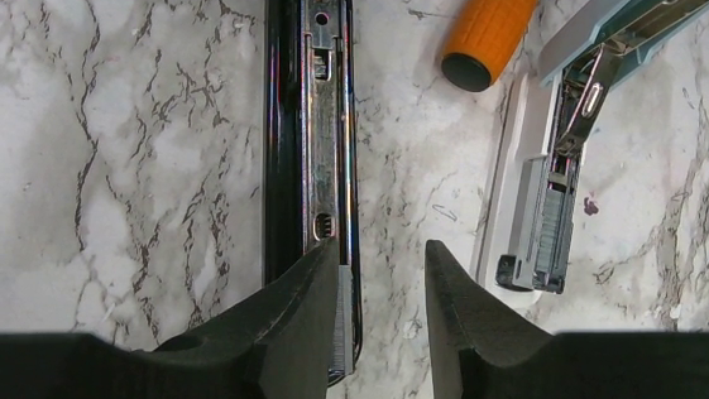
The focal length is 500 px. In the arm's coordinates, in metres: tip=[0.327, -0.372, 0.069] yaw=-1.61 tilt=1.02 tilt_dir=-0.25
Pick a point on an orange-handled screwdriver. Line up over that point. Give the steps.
Orange-handled screwdriver: at (490, 25)
Where the gripper would land: (360, 250)
Error right in the picture ≈ 0.050 m
Error up in the picture ≈ 0.087 m
Picture right, in the arm's axes = (cos(yaw), sin(yaw)) = (cos(-1.61), sin(-1.61)) = (-0.039, -0.999)
Picture up, in the arm's axes = (-sin(yaw), cos(yaw)) = (0.999, -0.039)
Move = error right * picture right + error up * picture up = 0.050 * (-0.039, -0.999) + 0.087 * (0.999, -0.039) = (0.085, -0.053) m
New position = tip + move = (0.327, -0.372) + (0.085, -0.053) = (0.412, -0.425) m
Length of the move = sqrt(0.085^2 + (-0.053)^2) = 0.100 m
Lined up already (within 0.02 m)? 0.100 >= 0.02, so no
